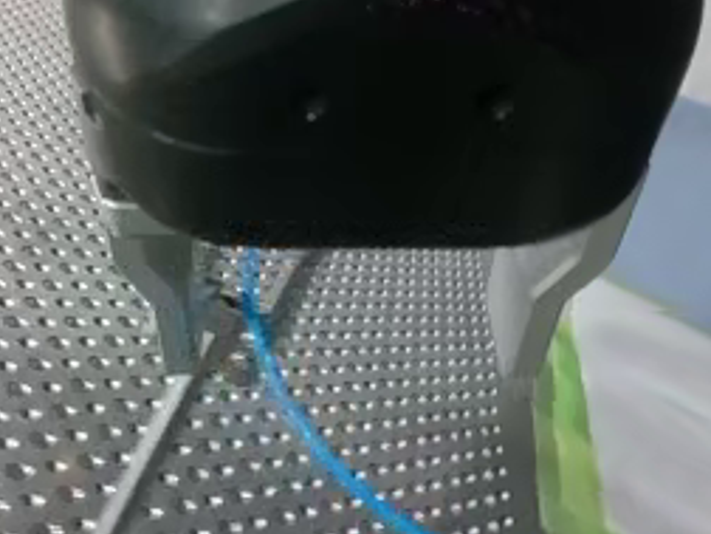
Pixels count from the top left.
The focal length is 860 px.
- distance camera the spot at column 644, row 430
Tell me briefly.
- The depth is 0.612 m.
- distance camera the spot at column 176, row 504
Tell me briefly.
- The depth is 0.326 m.
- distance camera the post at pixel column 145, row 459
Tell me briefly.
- The depth is 0.239 m.
